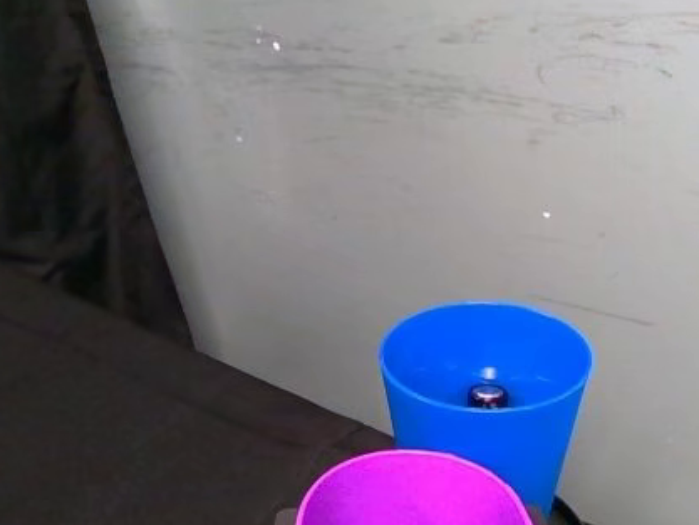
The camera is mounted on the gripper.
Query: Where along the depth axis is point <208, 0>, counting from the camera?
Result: around 0.782 m
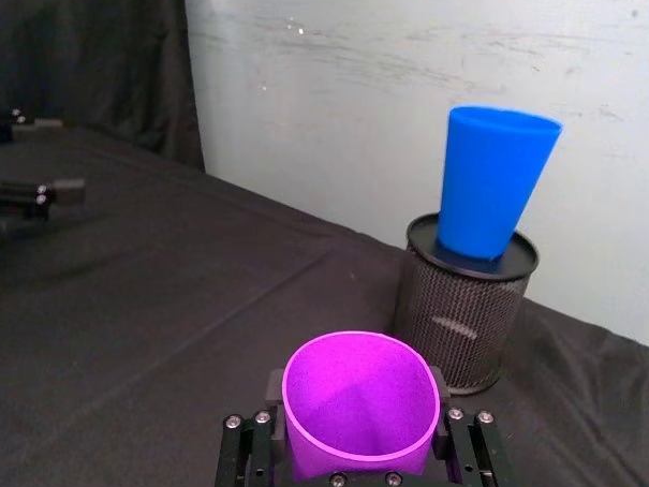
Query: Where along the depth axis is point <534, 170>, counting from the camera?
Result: around 0.232 m
